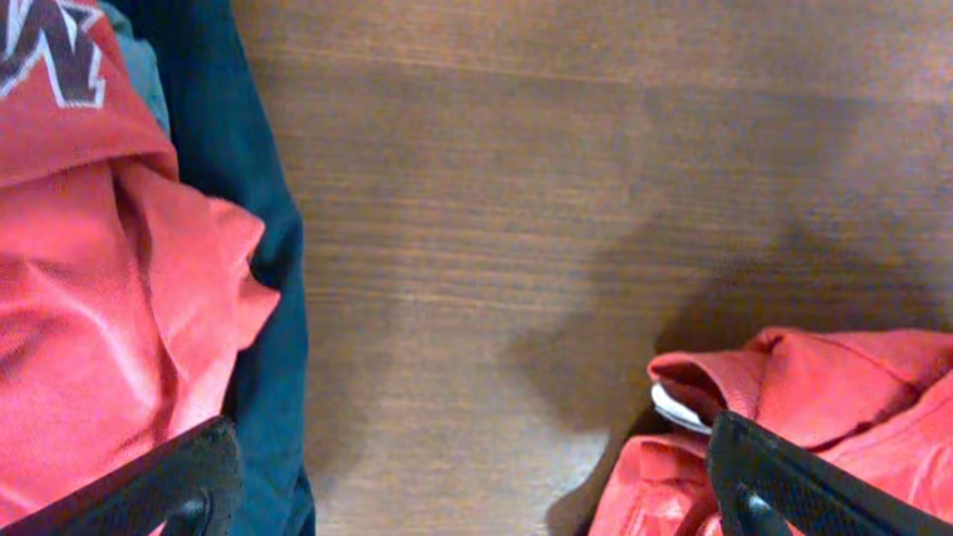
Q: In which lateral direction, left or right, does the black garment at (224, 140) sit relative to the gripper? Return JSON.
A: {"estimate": "left"}
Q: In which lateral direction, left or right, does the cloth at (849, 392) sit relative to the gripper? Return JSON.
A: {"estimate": "right"}
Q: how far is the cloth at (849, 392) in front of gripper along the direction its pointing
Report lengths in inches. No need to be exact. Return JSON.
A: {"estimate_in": 3}
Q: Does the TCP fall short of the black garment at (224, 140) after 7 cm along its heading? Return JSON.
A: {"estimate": true}
